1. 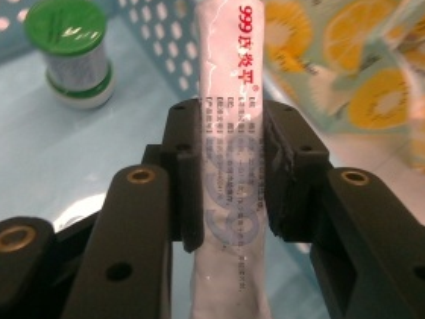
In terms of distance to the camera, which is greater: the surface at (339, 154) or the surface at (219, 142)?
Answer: the surface at (339, 154)
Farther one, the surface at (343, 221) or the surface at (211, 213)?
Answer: the surface at (211, 213)
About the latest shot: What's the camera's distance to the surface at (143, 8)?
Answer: approximately 0.200 m
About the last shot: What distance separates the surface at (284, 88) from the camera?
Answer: approximately 0.228 m
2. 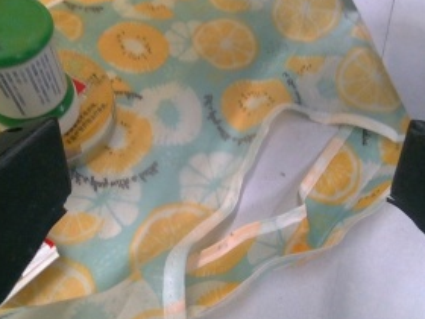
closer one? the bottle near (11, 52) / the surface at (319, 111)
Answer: the bottle near (11, 52)
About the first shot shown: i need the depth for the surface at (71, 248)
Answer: approximately 0.071 m
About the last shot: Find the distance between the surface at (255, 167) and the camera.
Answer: approximately 0.199 m
